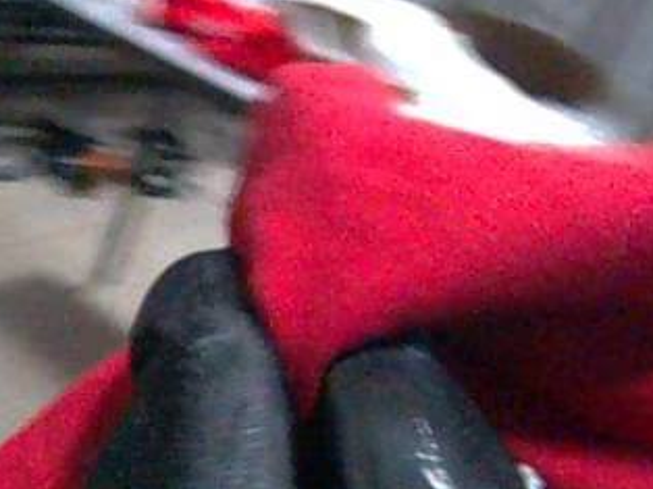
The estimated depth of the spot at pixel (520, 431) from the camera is 0.088m.
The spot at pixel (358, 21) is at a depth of 0.821m.
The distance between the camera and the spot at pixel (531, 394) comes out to 0.088m.
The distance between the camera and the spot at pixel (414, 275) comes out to 0.071m.
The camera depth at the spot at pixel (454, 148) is 0.078m.
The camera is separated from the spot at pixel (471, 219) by 0.073m.
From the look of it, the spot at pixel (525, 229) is 0.073m from the camera.
